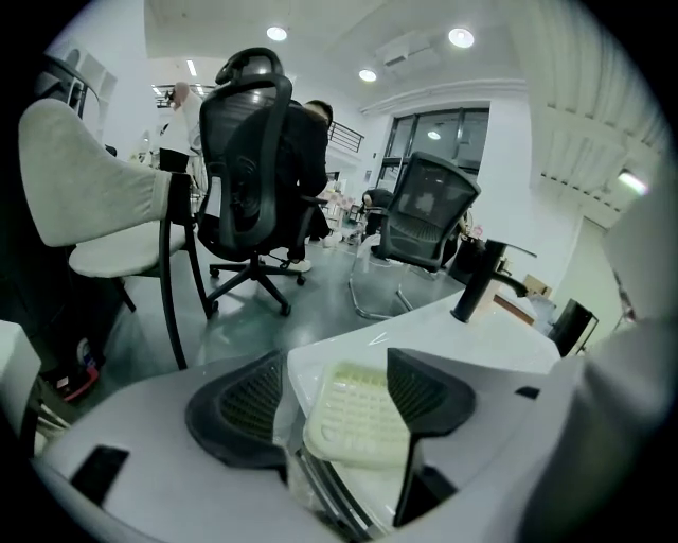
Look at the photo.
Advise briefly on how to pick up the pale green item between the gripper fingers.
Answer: Grip its opposite sides gently
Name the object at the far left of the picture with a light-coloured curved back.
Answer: A chair
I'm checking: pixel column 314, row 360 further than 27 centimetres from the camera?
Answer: No.
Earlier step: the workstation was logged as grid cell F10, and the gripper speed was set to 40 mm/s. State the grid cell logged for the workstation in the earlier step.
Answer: F10
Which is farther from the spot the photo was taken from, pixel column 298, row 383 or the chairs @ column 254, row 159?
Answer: The chairs @ column 254, row 159.
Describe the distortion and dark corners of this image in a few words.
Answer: Wide fisheye view with black corners
